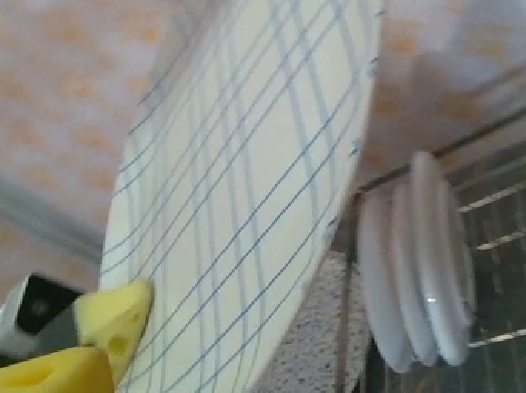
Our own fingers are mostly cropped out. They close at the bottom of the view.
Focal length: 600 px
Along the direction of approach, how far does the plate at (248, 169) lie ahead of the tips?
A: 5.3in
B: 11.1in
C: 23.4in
A
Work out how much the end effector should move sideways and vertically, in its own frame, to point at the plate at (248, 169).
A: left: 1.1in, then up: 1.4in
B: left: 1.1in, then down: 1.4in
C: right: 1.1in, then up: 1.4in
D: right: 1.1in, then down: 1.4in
B
